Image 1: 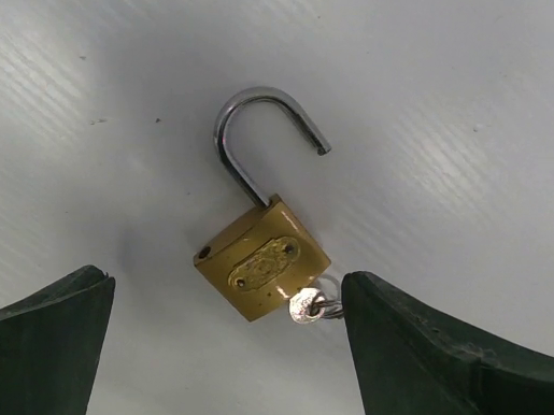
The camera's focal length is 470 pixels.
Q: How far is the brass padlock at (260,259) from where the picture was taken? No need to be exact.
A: 16cm
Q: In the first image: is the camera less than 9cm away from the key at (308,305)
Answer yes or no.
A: no
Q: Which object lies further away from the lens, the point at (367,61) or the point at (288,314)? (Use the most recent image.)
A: the point at (288,314)
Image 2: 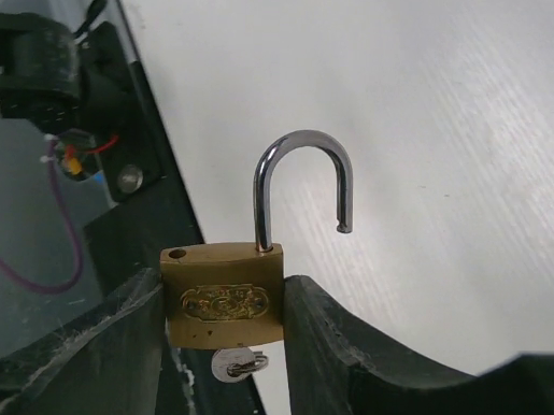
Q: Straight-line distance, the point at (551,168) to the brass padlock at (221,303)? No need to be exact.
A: 28cm
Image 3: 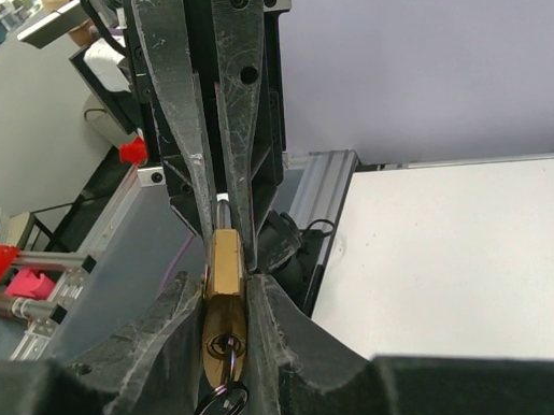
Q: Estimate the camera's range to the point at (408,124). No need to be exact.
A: 78cm
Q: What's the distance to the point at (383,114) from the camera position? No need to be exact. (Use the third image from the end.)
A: 15cm
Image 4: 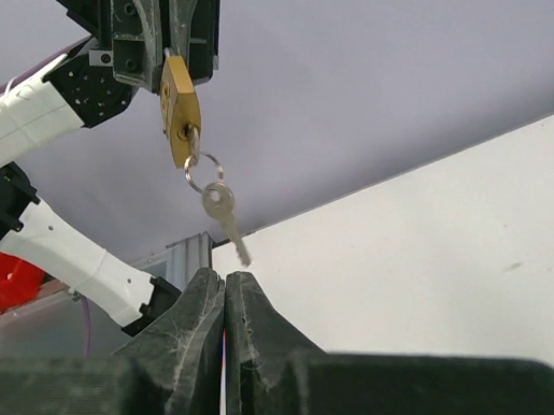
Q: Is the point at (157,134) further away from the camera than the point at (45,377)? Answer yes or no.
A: yes
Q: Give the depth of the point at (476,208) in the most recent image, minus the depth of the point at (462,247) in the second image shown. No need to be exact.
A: 38cm
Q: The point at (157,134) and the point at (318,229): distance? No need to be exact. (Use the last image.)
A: 33cm
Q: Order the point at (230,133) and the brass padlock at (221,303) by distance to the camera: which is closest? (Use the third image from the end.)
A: the brass padlock at (221,303)
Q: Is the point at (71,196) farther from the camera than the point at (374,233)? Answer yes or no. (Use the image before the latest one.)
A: yes
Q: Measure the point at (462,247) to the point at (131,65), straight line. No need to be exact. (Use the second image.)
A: 37cm
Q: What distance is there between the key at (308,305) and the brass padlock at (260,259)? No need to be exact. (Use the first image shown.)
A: 3cm
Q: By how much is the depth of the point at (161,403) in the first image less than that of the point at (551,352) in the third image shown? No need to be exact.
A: 33cm
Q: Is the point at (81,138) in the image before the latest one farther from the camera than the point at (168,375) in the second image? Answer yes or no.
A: yes
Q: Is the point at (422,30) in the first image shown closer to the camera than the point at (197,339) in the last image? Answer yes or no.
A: no
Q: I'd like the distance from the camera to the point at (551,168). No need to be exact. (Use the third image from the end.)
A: 33cm
